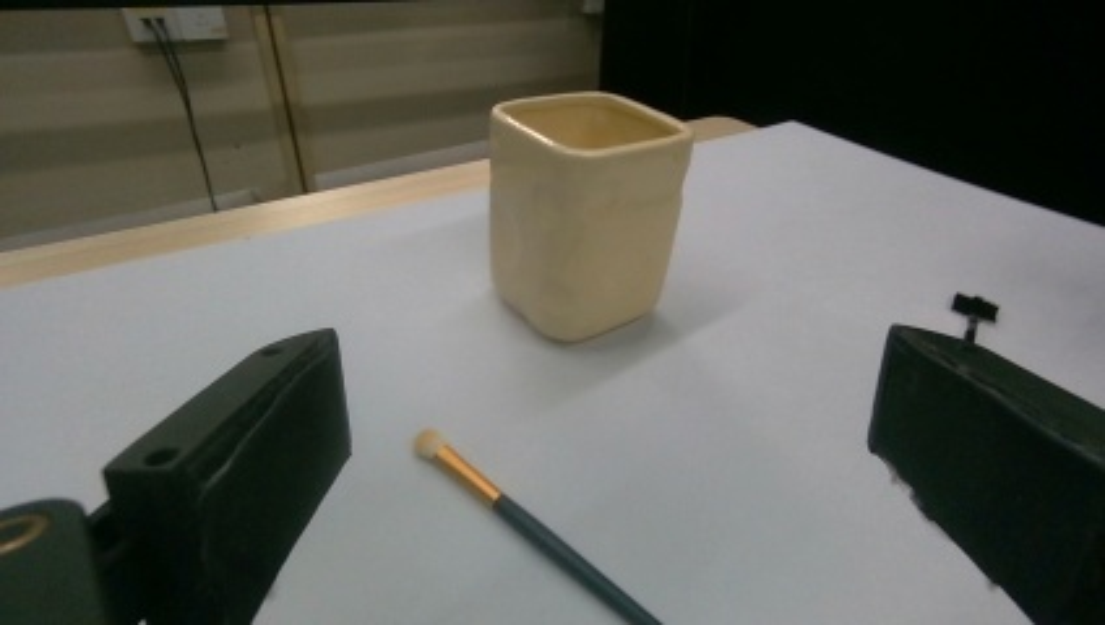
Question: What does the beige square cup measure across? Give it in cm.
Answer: 9.7

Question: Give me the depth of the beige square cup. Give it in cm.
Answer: 26.8

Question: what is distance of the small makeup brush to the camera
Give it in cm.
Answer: 24.0

